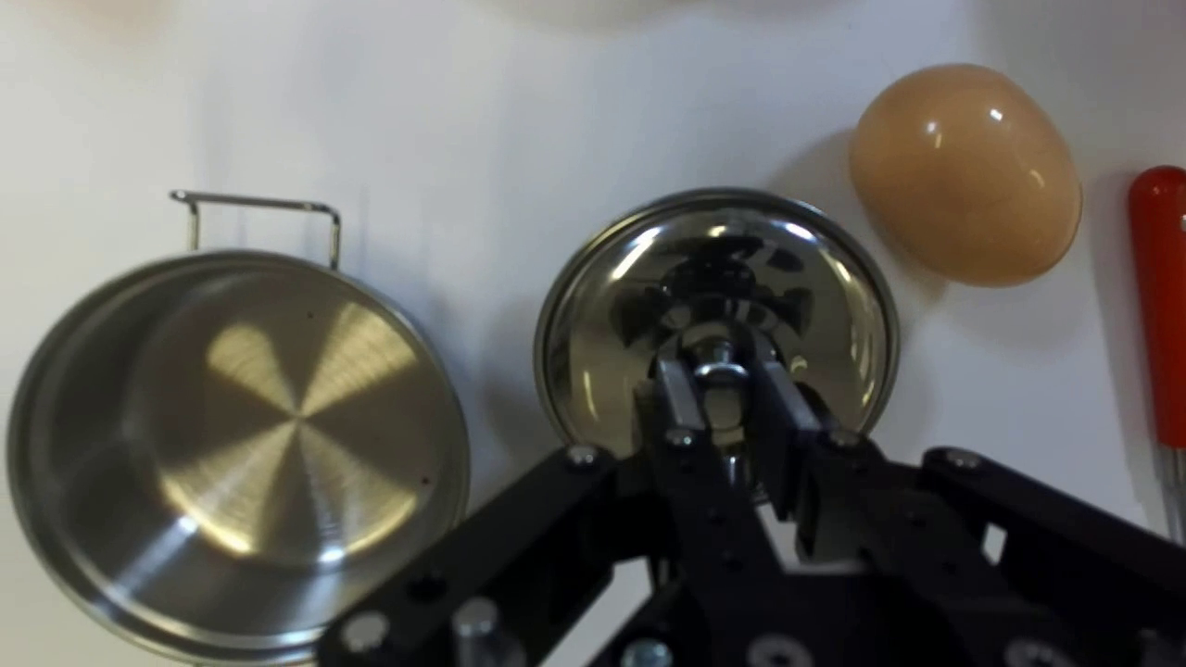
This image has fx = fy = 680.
Prompt: Can you estimate how wide the brown egg actually is?
Response: It measures about 5.9 cm.

Prompt: i need the depth for the silver pot
Response: Depth: 15.4 cm.

Prompt: How much distance separates the camera from the round silver lid?
Response: Its depth is about 17.4 cm.

